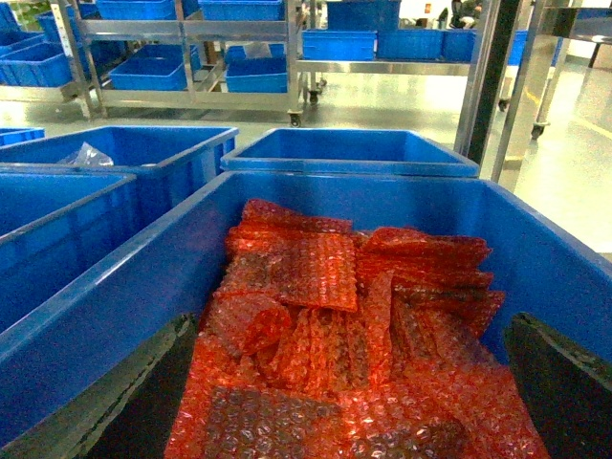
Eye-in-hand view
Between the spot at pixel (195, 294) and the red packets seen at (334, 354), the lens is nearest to the red packets seen at (334, 354).
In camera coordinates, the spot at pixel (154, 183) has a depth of 0.540 m.
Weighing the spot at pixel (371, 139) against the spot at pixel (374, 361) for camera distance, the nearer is the spot at pixel (374, 361).
